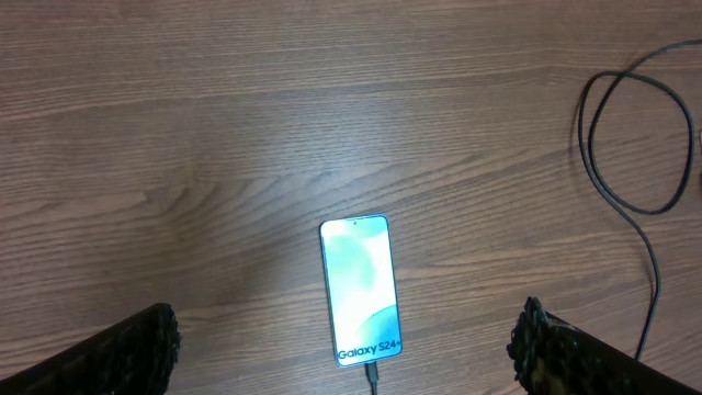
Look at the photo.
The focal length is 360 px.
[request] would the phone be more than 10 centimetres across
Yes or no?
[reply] no
